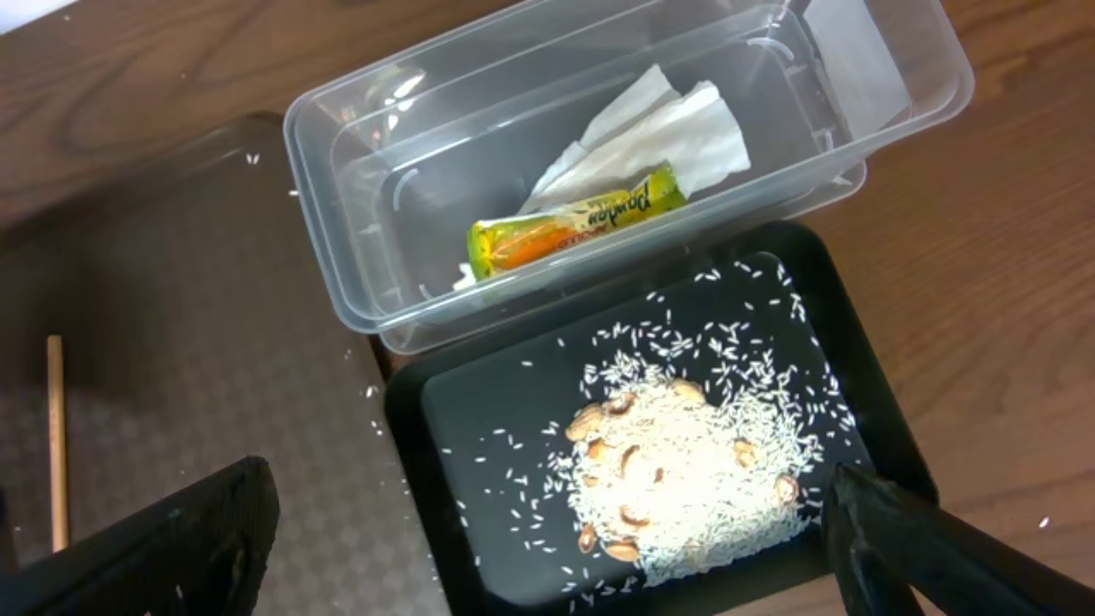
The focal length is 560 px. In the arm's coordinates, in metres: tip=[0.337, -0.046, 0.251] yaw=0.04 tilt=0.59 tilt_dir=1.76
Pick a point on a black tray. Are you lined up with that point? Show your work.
Black tray: at (497, 384)
Where the gripper would land: (585, 426)
Error right in the image ≈ -0.056 m
Error up in the image ≈ 0.025 m
Image right, in the arm's axes = (cos(yaw), sin(yaw)) = (cos(0.04), sin(0.04)) = (0.999, 0.040)
Image up, in the arm's axes = (-sin(yaw), cos(yaw)) = (-0.040, 0.999)
Move = error right × image right + error up × image up = -0.056 × (0.999, 0.040) + 0.025 × (-0.040, 0.999) = (-0.057, 0.023) m
Goal = tip + move = (0.337, -0.046) + (-0.057, 0.023) = (0.280, -0.023) m
Length of the move = √((-0.057)² + 0.023²) = 0.061 m
Lined up (within 0.02 m)? 0.061 ≥ 0.02, so no
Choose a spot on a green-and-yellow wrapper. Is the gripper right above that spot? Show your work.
Green-and-yellow wrapper: at (515, 240)
Where the gripper would land: (585, 426)
Error right in the image ≈ -0.040 m
Error up in the image ≈ 0.110 m
Image right, in the arm's axes = (cos(yaw), sin(yaw)) = (cos(0.04), sin(0.04)) = (0.999, 0.040)
Image up, in the arm's axes = (-sin(yaw), cos(yaw)) = (-0.040, 0.999)
Move = error right × image right + error up × image up = -0.040 × (0.999, 0.040) + 0.110 × (-0.040, 0.999) = (-0.044, 0.108) m
Goal = tip + move = (0.337, -0.046) + (-0.044, 0.108) = (0.293, 0.062) m
Length of the move = √((-0.044)² + 0.108²) = 0.117 m
Lined up (within 0.02 m)? 0.117 ≥ 0.02, so no
